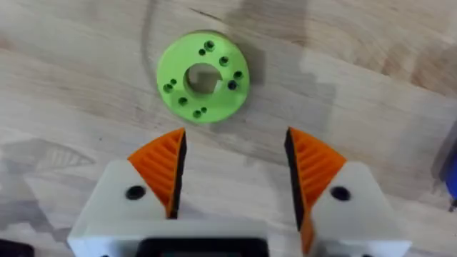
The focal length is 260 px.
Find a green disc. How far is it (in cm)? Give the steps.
Position in the image: (205, 47)
Endpoints: (157, 77), (248, 77)
Span in pixels = 248 - 157 = 91 px
Real span: about 8.6 cm
Depth = focal length * real span / span in pixels = 260 * 8.6 / 91 = 24.6 cm
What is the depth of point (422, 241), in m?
0.380
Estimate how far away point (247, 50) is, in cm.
25.6
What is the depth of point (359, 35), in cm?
25.1
